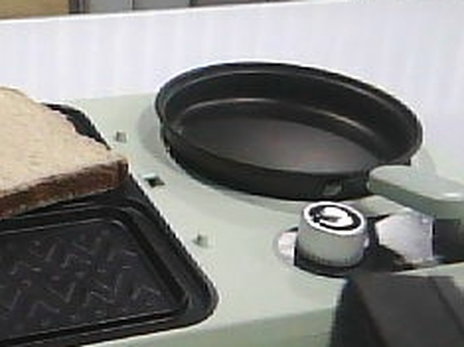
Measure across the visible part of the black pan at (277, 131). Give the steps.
Actual span ≈ 16.5 cm
Edge pixels: (162, 131), (421, 131)
Apparent span = 421 − 162 = 259 px
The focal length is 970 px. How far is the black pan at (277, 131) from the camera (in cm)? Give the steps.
Distance from the camera = focal length × actual span ÷ apparent span = 970 × 16.5 ÷ 259 = 61.8 cm
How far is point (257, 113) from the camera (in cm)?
66.4
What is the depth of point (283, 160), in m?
0.597
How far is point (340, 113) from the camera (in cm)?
65.8
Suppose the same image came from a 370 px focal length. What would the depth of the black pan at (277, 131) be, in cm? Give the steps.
Distance from the camera = focal length × actual span ÷ apparent span = 370 × 16.5 ÷ 259 = 23.6 cm
